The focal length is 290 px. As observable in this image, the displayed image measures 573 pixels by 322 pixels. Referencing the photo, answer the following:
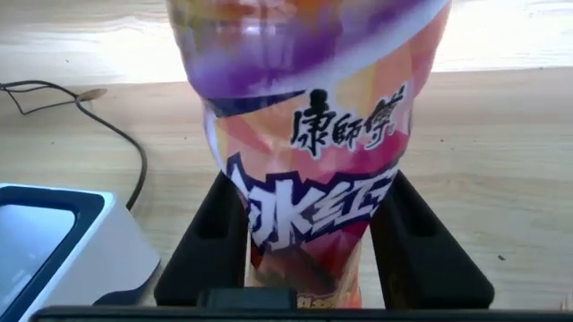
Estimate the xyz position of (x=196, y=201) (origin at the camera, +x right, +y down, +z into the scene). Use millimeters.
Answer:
(-71, 32, 233)

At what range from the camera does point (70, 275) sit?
0.403 feet

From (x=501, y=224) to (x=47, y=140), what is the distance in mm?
442

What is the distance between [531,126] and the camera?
0.25 meters

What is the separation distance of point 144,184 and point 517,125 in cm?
32.9

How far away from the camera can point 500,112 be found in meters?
0.27

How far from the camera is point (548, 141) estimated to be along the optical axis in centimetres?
23.3

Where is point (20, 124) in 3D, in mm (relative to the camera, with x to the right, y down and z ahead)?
(-342, -48, 374)

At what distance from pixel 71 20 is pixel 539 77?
1.847 feet

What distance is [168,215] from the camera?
22.7cm

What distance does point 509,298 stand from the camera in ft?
0.51

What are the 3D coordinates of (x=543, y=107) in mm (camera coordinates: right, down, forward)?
(237, -50, 266)

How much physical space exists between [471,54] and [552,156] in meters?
0.16

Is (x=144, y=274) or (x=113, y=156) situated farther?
(x=113, y=156)

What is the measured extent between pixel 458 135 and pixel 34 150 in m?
0.43

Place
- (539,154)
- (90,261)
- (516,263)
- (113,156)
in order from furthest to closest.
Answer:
(113,156), (539,154), (516,263), (90,261)

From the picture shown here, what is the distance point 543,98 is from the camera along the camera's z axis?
27.4 centimetres

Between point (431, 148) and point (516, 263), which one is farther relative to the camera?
point (431, 148)

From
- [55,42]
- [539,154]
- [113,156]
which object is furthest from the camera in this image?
[55,42]

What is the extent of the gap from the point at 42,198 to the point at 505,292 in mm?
255

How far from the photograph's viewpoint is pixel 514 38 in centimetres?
31.0

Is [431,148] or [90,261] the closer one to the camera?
[90,261]

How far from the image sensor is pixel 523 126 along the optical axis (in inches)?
9.86
